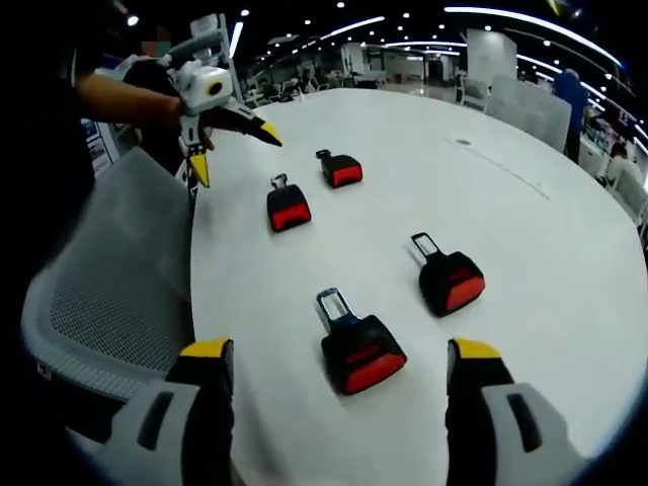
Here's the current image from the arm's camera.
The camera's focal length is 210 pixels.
Pixel [342, 260] — depth?
214 mm

When you look at this picture and think about how far things are from the camera, which would you say is nearer, pixel [167, 302] or pixel [199, 247]?
pixel [167, 302]

Give me the depth of pixel [515, 254].
181 mm

Is the separation between pixel [164, 345] and the camera under 100 mm?
no

Let me know the depth of pixel [459, 344].
86 mm

